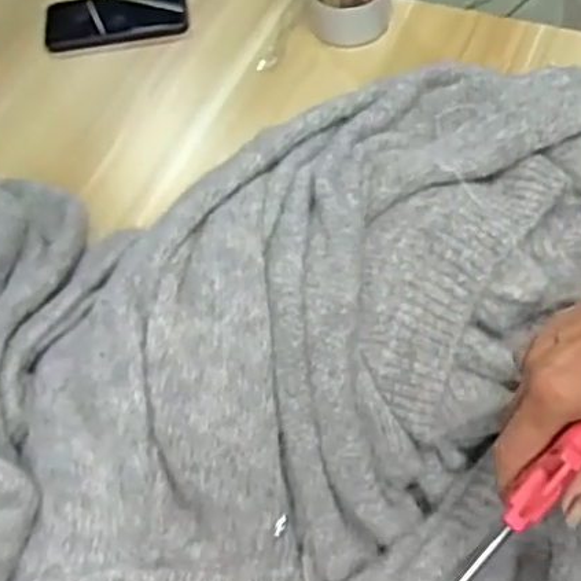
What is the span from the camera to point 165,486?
1.471 ft

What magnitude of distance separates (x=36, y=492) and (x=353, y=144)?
30.6cm

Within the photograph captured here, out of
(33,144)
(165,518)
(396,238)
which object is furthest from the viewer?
(33,144)

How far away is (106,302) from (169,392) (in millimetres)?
78

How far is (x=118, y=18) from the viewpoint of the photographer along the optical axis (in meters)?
0.88

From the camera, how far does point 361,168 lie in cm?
51.8

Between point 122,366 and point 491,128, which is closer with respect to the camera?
point 122,366

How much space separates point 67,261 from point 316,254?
0.23m

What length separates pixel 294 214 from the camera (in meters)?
0.49

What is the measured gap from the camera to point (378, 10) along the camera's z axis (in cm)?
79.8

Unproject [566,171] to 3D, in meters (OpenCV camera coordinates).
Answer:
(0.187, -0.081, 0.516)

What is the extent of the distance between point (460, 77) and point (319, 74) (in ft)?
0.93

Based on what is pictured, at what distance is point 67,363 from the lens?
1.756 ft

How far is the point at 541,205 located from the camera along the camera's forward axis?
500 millimetres

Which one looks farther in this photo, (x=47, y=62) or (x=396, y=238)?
(x=47, y=62)

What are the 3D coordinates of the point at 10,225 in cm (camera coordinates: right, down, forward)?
(-22.3, -5.0, 64.0)

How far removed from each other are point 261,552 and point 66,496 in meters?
0.12

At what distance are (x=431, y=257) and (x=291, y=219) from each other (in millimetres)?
92

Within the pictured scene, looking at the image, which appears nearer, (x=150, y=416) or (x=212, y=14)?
(x=150, y=416)

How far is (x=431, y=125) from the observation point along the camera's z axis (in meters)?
0.57

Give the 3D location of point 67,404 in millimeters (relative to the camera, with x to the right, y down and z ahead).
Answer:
(-139, 72, 491)

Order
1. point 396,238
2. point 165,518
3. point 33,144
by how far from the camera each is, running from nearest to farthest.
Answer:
point 165,518 → point 396,238 → point 33,144

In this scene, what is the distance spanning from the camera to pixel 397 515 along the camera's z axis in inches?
19.19
